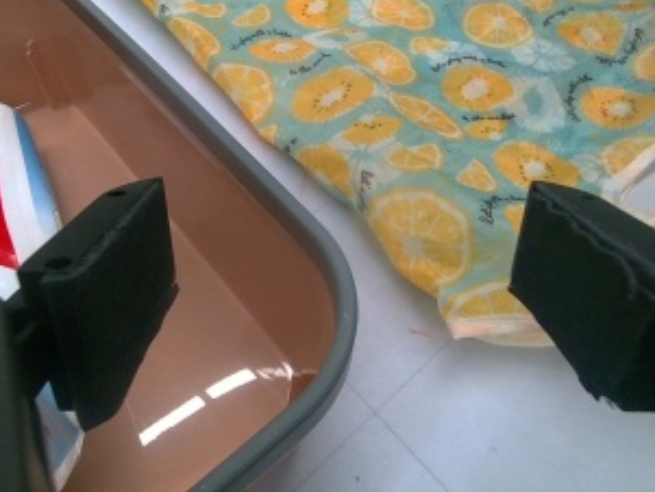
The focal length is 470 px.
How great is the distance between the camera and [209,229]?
194 mm

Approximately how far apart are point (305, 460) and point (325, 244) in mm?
91

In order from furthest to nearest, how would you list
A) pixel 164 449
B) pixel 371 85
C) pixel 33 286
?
pixel 371 85 > pixel 164 449 > pixel 33 286

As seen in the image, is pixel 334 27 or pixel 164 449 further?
pixel 334 27

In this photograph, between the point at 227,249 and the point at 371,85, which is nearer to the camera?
the point at 227,249

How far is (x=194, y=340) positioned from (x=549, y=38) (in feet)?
1.04

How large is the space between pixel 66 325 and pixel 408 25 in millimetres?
328

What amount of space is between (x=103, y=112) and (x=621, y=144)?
0.29 meters

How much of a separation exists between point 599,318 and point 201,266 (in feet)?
0.55

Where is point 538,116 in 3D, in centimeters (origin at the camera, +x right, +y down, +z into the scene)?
(12.8, -7.8, 29.0)

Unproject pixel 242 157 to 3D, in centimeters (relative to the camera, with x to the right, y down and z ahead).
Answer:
(-2.5, -2.6, 14.1)

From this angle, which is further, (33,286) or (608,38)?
(608,38)

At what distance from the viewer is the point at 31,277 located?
0.07 meters

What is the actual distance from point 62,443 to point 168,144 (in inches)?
4.42

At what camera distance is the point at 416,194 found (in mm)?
216

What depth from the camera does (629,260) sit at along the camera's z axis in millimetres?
76

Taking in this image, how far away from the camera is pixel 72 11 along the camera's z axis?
0.20 metres

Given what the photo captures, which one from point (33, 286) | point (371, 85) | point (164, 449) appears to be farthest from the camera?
point (371, 85)

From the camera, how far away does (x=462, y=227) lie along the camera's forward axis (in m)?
0.21

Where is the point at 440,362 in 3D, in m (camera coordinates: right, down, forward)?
(0.047, 0.049, 0.199)

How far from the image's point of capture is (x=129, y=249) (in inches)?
3.36

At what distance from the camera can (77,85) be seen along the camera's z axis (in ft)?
0.82

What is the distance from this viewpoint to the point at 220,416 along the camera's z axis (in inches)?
7.13
